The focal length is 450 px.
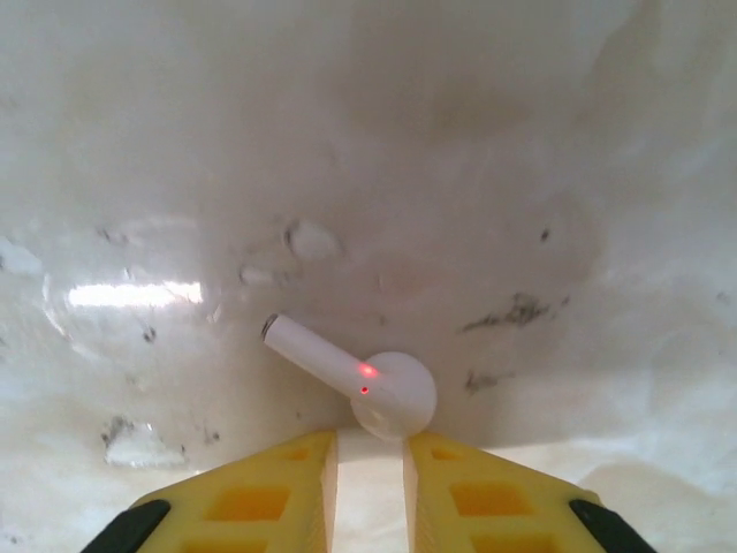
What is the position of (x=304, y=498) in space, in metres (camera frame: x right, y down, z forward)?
(-0.009, 0.032, 0.065)

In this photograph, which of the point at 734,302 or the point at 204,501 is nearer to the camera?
the point at 204,501

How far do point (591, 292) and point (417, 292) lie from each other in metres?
0.032

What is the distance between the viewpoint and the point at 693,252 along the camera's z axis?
0.080 meters

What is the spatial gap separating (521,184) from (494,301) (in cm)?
2.1

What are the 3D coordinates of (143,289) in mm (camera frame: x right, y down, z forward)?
(-38, 1, 76)

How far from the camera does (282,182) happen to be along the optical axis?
2.75 inches

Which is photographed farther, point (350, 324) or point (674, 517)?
point (674, 517)

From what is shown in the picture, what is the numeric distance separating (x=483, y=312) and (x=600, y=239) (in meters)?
0.024

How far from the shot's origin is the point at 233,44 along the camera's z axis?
0.061 metres

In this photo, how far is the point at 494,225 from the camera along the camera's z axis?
0.247 feet

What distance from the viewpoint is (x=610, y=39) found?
0.064 m

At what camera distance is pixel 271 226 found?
73 millimetres

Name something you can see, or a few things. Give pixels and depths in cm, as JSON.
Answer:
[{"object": "loose earbud", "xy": [387, 388], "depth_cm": 8.5}]

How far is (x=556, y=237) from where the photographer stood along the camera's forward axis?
0.077 metres

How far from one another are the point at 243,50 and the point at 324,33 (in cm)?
1.1

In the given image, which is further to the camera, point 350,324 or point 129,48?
point 350,324

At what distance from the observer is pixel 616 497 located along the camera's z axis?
10.8 cm
